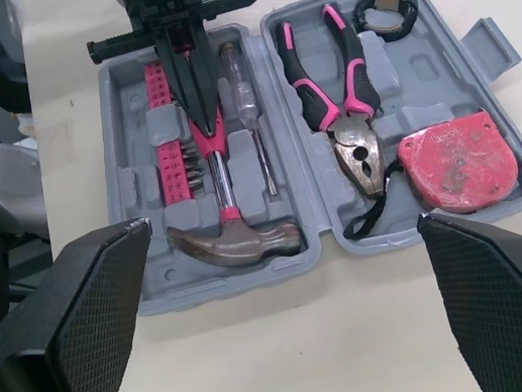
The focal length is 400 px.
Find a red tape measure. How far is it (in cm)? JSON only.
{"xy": [454, 164], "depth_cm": 23.1}
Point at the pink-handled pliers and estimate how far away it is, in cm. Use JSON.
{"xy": [346, 103], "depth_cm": 25.5}
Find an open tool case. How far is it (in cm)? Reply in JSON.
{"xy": [129, 194], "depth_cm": 25.8}
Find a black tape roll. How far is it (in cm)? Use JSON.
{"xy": [384, 12], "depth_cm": 30.1}
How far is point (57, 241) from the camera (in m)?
0.27
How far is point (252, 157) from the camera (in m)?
0.25
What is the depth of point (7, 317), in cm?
5.8
